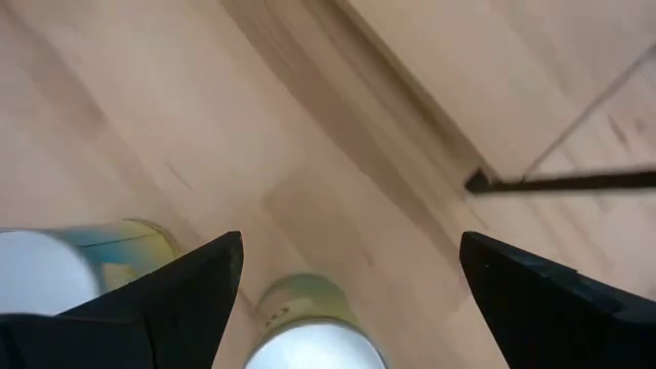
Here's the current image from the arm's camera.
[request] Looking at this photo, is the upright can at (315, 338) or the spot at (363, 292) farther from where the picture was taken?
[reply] the spot at (363, 292)
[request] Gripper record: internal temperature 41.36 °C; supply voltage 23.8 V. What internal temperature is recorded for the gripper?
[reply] 41.36 °C
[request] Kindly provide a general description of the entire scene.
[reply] The view shows a pale wooden surface, with two cylindrical containers with white tops at the lower left and bottom. Two black gripper fingers enter from the lower edge of the image. At the upper right, there is a raised wooden piece and a thin dark rod extending to the right edge.
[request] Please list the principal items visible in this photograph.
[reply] Two white-topped cylindrical containers, wooden surfaces, a dark rod, black gripper fingers
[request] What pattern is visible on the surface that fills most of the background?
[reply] Wood grain with darker streaks
